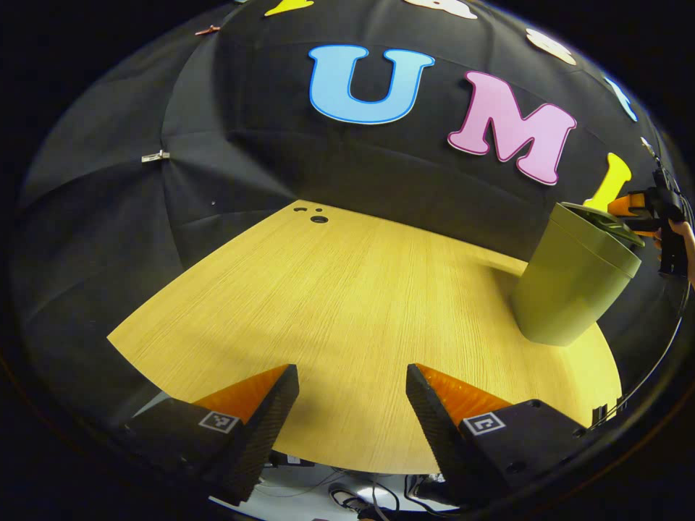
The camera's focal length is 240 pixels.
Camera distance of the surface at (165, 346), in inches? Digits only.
9.4
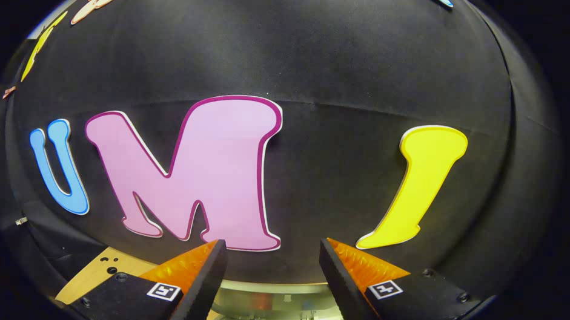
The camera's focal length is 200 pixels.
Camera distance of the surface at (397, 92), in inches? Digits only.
8.3
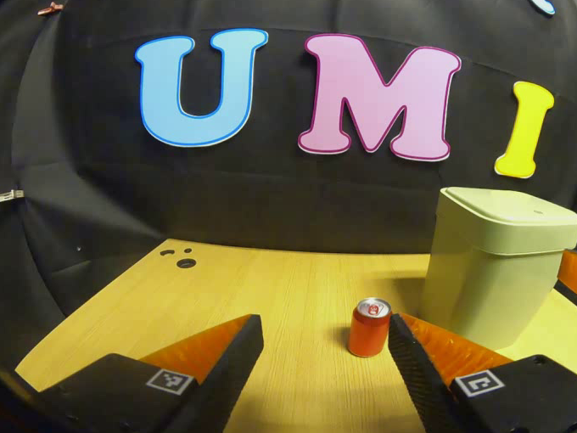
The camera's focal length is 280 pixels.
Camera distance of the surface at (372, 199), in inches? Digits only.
25.1
